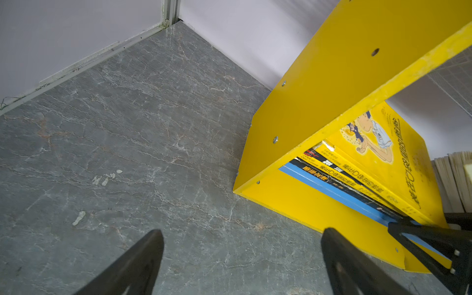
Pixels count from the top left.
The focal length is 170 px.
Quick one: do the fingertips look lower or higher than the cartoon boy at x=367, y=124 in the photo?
Lower

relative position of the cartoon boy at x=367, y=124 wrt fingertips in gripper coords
Right by 0.175 m, up by 0.010 m, forward by 0.149 m

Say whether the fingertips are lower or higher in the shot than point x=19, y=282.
Higher

